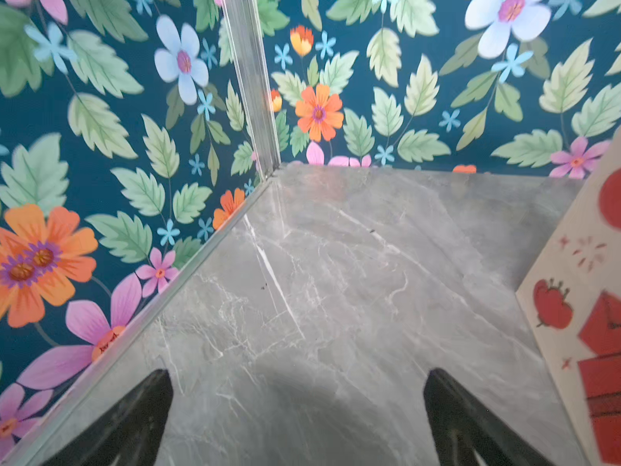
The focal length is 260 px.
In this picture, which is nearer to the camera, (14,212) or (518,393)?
(518,393)

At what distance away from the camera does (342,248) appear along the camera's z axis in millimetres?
293

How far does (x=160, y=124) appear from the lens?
1.023 feet

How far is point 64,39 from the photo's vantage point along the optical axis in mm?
218

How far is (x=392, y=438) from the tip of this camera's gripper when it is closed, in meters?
0.11

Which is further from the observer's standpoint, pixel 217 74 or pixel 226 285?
pixel 217 74

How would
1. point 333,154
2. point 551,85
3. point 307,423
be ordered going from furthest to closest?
point 333,154 > point 551,85 > point 307,423

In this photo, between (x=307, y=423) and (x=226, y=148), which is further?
(x=226, y=148)

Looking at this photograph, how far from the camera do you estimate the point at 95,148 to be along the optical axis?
25.0 centimetres

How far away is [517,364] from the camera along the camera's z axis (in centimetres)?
18.6

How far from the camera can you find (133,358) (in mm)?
214

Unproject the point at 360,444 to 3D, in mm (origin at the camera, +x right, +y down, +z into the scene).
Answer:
(30, 120, 157)

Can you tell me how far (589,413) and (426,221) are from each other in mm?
197

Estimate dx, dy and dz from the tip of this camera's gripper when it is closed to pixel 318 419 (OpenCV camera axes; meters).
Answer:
(0.009, 0.062, 0.075)

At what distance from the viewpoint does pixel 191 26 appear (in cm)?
33.9

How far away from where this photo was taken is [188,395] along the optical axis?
0.19 meters

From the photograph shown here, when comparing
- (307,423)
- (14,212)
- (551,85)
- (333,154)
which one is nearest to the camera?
(307,423)

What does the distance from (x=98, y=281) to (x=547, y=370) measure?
0.40m

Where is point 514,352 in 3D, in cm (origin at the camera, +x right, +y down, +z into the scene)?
(14.7, 8.1, 19.2)

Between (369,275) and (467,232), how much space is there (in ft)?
0.42

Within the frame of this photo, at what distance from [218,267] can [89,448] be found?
0.23 metres

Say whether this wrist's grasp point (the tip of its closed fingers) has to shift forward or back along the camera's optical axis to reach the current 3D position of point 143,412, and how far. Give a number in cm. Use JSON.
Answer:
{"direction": "back", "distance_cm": 1.7}

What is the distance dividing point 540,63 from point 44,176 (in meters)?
0.55

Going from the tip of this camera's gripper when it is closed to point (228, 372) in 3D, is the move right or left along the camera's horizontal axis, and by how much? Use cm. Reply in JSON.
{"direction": "left", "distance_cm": 5.9}

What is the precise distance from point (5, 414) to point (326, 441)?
10.91 inches

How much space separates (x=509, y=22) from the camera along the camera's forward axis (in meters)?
0.32

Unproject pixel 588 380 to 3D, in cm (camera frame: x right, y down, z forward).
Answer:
(15.7, 7.8, 15.2)
